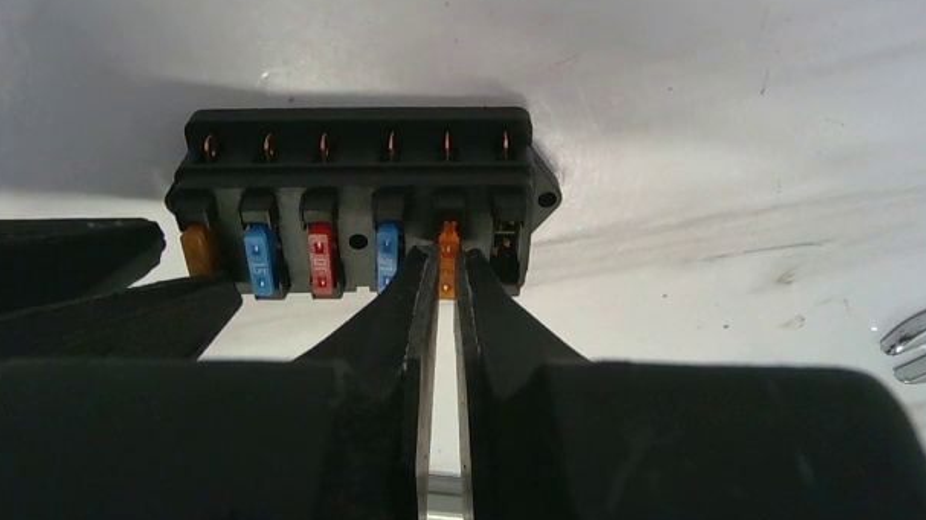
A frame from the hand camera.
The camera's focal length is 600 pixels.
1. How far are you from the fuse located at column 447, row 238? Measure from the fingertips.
about 6 millimetres
